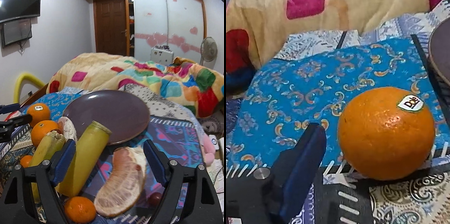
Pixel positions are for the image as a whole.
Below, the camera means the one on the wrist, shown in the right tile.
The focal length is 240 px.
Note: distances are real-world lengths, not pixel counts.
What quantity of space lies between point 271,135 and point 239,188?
5.49 inches

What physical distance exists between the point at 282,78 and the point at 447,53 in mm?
188

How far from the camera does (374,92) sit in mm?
156

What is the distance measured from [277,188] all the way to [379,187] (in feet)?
0.322

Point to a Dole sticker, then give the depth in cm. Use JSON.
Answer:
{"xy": [411, 103], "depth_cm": 14.0}

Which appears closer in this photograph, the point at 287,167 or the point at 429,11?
the point at 287,167

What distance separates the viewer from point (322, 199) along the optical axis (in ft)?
0.542

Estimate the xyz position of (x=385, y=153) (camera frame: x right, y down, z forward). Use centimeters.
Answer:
(2.7, 2.5, 13.5)

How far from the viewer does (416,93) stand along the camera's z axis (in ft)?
0.692

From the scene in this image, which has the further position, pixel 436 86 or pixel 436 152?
pixel 436 86

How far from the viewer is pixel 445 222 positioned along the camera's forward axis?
0.130 metres

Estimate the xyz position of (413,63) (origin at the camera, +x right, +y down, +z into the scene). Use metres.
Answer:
(0.080, -0.051, 0.238)

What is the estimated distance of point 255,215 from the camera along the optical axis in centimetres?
6.8

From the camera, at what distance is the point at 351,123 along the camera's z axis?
14.6 centimetres

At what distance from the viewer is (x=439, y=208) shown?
13.8cm

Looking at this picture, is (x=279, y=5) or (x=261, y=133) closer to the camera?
(x=261, y=133)

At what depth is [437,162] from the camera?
0.161m
